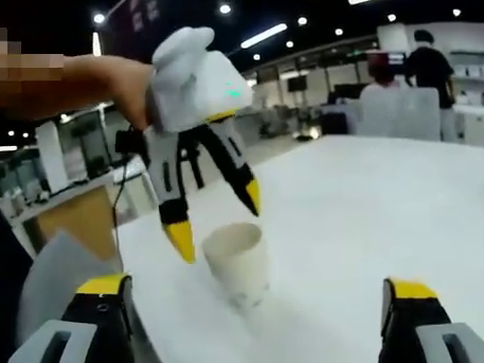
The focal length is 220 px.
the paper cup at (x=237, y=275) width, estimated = 67 mm
